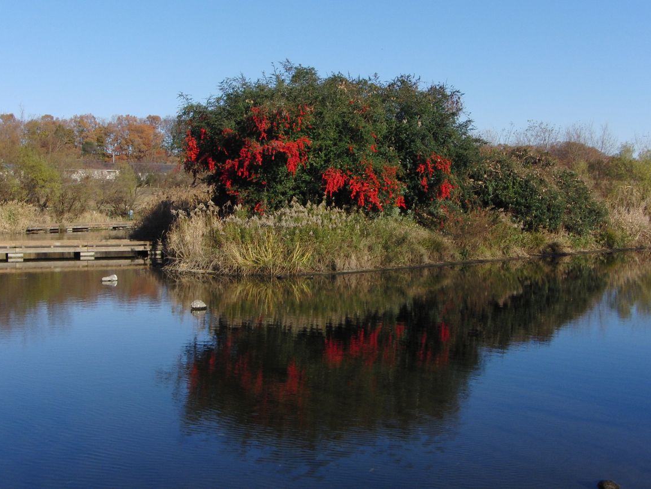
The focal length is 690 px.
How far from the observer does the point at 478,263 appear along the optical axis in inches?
916

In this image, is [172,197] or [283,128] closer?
[283,128]

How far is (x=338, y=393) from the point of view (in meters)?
8.13

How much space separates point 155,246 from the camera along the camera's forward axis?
24865 millimetres

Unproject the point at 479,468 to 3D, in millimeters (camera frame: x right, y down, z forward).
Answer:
(1348, 1961, 6022)

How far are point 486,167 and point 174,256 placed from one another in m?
12.0

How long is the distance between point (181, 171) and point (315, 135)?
25230 mm

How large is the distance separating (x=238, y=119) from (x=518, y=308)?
1035 cm

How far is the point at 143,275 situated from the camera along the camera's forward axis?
784 inches

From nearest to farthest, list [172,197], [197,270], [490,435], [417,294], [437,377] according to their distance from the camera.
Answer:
[490,435]
[437,377]
[417,294]
[197,270]
[172,197]

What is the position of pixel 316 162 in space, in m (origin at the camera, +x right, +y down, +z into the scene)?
(-0.27, -2.39, 20.00)

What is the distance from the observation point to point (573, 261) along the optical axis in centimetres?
2484

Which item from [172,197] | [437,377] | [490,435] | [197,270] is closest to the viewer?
[490,435]

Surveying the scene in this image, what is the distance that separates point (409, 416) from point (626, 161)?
3312cm

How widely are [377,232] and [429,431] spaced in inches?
546

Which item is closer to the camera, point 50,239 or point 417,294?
point 417,294

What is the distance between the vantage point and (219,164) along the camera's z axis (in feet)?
69.8

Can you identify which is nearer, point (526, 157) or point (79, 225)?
point (526, 157)

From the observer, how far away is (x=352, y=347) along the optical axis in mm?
10547

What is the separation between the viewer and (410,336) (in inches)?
448

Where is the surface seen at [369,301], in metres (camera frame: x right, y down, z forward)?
(0.94, 1.23, 14.85)

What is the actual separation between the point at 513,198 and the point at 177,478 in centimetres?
2192

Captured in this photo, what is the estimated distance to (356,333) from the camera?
459 inches
